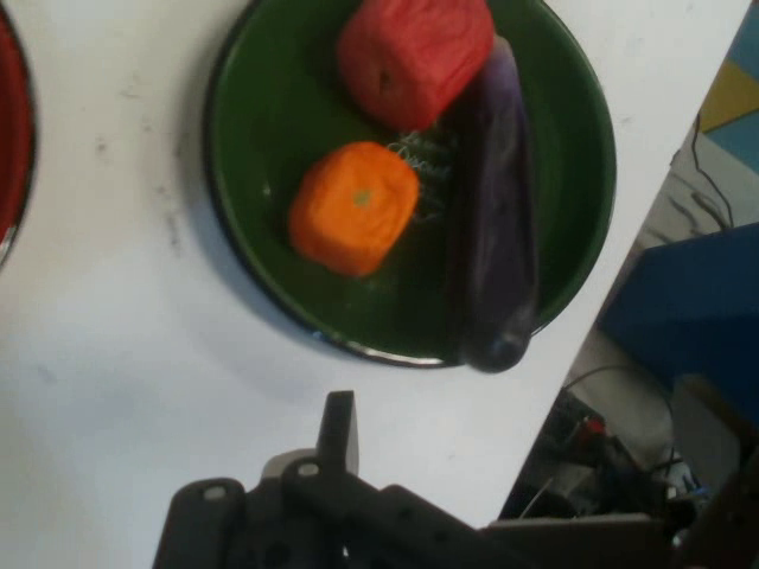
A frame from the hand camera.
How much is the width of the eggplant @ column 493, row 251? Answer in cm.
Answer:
4.1 cm
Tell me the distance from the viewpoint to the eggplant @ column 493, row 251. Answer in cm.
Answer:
36.4 cm
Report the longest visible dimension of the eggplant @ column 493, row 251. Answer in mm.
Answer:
174 mm
